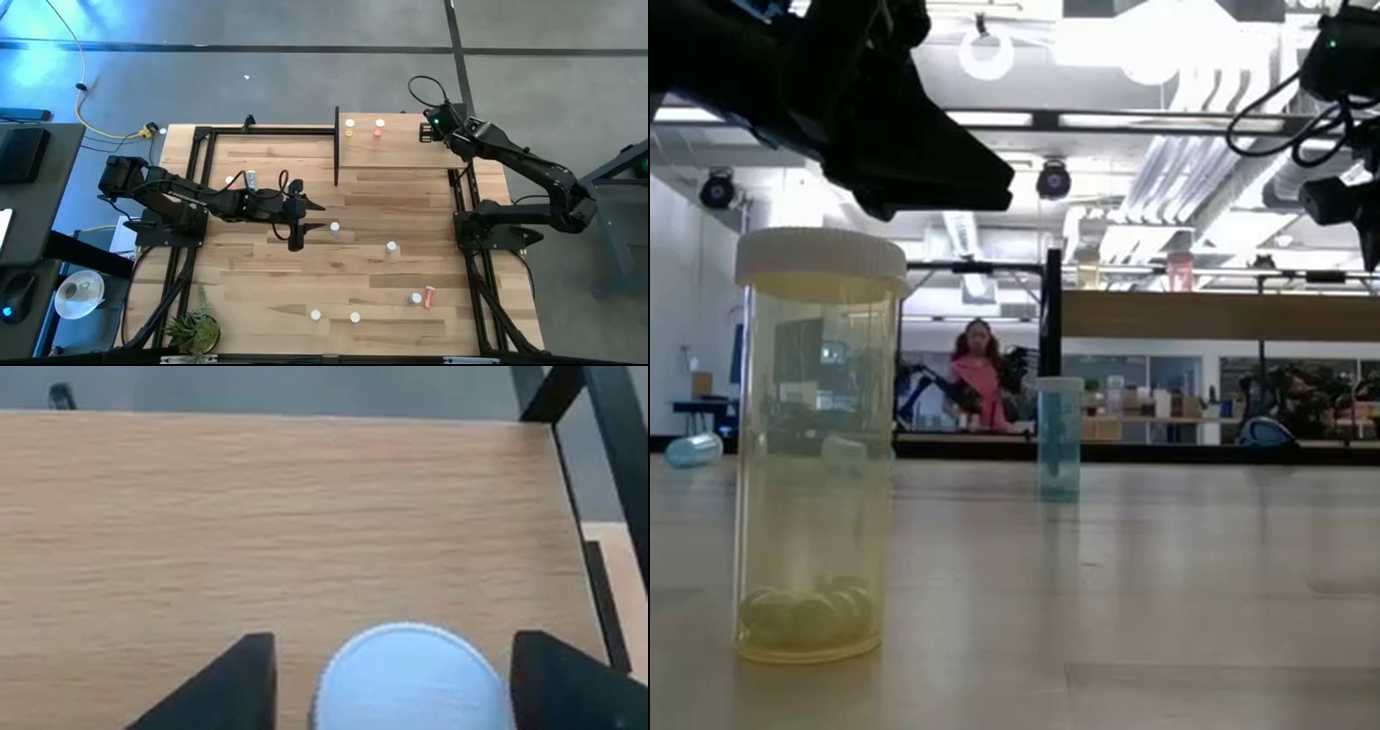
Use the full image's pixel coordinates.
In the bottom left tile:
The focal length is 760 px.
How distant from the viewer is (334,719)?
9.2 centimetres

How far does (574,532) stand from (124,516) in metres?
0.109

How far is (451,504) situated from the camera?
0.186m

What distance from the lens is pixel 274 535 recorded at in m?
0.175

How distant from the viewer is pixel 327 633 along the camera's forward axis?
16.6cm

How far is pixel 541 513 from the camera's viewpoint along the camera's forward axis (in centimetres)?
18.9

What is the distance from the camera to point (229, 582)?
169 millimetres

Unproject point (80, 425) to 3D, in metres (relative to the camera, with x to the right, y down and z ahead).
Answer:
(-0.059, -0.030, 0.182)

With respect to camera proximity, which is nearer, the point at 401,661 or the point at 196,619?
the point at 401,661

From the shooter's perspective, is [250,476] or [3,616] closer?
[3,616]

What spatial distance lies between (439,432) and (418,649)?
0.359ft

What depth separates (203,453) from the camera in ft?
0.600

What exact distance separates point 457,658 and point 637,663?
0.264 meters

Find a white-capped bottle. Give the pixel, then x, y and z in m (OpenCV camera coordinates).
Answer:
[411, 724], at (0.011, 0.021, 0.092)

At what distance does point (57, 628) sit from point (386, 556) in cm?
7.4

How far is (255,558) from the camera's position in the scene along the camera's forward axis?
0.172 meters

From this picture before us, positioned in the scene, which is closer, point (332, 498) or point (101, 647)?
point (101, 647)

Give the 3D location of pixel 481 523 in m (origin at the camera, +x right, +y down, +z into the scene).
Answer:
(0.039, -0.006, 0.185)
